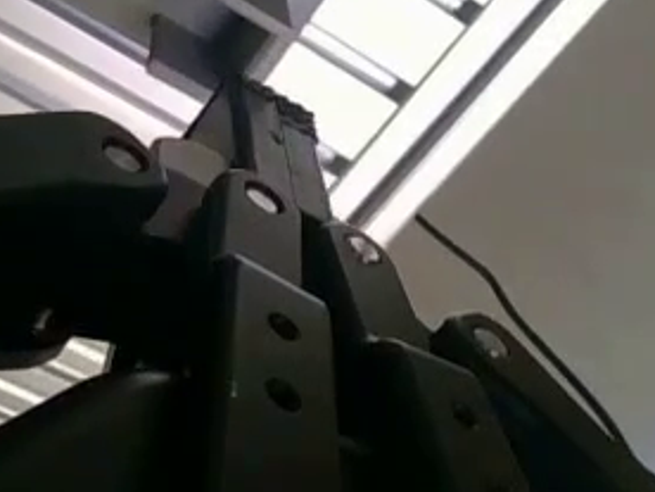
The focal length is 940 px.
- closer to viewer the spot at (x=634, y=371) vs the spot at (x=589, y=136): The spot at (x=589, y=136)
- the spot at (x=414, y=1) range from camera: 341 millimeters
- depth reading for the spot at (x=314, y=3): 330 millimeters
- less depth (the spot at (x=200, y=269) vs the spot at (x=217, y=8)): The spot at (x=200, y=269)
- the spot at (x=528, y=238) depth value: 1482 millimeters
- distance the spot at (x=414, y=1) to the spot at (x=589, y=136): 1095 millimeters
